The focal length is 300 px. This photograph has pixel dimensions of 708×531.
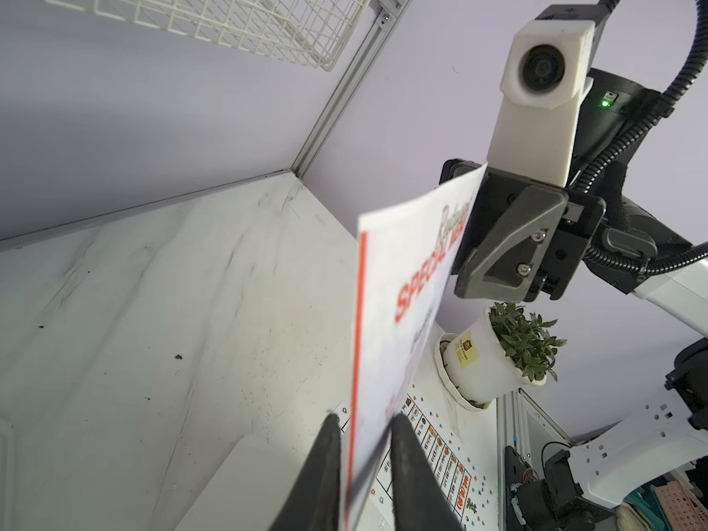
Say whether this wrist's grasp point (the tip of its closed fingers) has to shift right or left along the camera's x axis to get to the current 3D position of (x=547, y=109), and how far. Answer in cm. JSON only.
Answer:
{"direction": "right", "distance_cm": 10.0}

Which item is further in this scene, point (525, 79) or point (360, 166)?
point (360, 166)

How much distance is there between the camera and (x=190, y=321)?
38.7cm

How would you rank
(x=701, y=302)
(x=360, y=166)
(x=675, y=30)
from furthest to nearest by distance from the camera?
(x=360, y=166), (x=675, y=30), (x=701, y=302)

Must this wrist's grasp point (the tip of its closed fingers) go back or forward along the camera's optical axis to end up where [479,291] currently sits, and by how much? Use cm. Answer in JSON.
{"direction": "forward", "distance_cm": 5.7}

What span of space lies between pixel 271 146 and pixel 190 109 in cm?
23.1

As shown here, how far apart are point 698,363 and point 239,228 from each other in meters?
0.653

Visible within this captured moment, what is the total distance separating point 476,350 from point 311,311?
0.331 metres

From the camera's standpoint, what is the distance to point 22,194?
320mm

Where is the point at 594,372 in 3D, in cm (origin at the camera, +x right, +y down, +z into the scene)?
(59.2, 24.6, 69.9)

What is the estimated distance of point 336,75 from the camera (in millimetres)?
629

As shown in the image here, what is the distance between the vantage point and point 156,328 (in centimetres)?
36.0

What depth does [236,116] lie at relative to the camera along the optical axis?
484 mm

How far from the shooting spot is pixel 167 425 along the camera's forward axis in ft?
1.027

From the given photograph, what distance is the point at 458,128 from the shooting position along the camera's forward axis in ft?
2.019

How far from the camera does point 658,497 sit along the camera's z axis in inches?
37.16

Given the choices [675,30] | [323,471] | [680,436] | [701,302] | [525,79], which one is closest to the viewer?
[323,471]

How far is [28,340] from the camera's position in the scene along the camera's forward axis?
0.291m

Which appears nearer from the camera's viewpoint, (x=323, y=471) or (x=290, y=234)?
(x=323, y=471)

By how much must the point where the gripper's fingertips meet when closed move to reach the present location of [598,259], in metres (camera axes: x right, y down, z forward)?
(0.192, -0.053, 0.132)

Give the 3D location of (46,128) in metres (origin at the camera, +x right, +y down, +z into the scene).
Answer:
(-0.286, -0.120, 0.294)

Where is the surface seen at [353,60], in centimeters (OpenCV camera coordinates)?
(0.1, -40.9, 63.1)

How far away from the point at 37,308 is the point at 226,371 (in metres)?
0.185

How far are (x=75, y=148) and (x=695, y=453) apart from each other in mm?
767

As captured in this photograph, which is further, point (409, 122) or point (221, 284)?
point (409, 122)

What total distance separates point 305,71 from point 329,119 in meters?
0.169

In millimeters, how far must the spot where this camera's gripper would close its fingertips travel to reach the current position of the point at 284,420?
329
